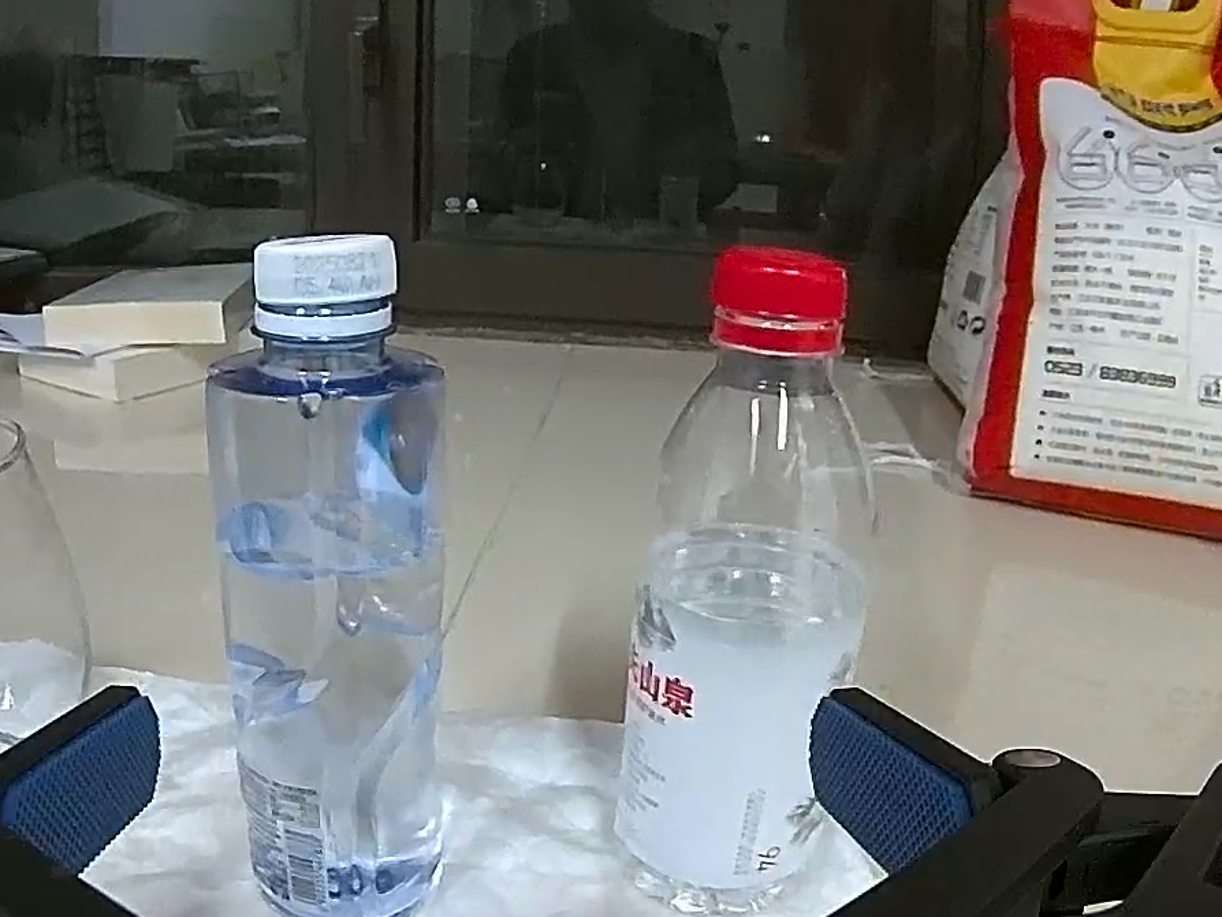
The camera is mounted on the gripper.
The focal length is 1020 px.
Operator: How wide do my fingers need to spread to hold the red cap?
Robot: That'd be about 3.1 centimetres.
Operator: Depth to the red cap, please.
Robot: It's roughly 22.7 centimetres from the lens.
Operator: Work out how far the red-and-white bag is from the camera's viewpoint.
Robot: It's about 50.5 centimetres away.
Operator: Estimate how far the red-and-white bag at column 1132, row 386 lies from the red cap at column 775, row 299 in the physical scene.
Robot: roughly 41.4 centimetres
